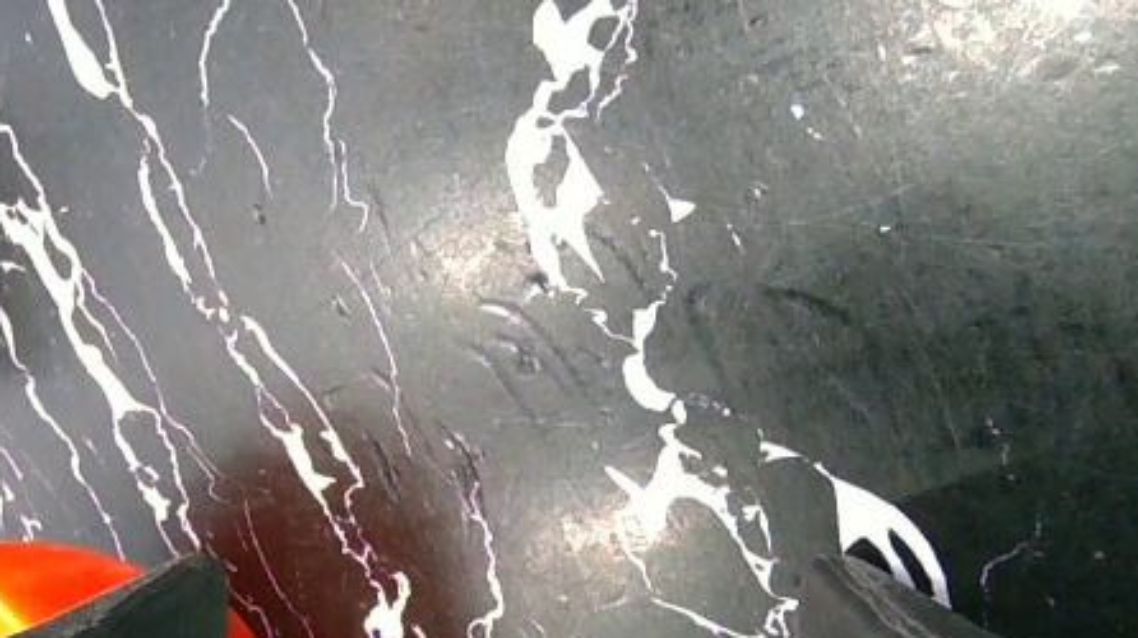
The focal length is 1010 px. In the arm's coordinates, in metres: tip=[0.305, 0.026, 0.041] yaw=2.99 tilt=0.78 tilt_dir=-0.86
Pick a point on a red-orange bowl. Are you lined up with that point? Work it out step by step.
Red-orange bowl: pixel (44, 575)
Spot straight below the gripper: (617, 504)
Gap right in the image ~ -0.111 m
Gap up in the image ~ -0.032 m
Image right, in the arm's axes = (cos(yaw), sin(yaw)) = (cos(2.99), sin(2.99)) = (-0.989, 0.151)
Image up, in the arm's axes = (-sin(yaw), cos(yaw)) = (-0.151, -0.989)
Move = gap right * image right + gap up * image up = -0.111 * (-0.989, 0.151) + (-0.032) * (-0.151, -0.989) = (0.115, 0.015) m
New position = tip + move = (0.305, 0.026) + (0.115, 0.015) = (0.420, 0.041) m
Distance to move = sqrt(0.115**2 + 0.015**2) = 0.116 m
Lined up (within 0.02 m)? 0.116 >= 0.02, so no
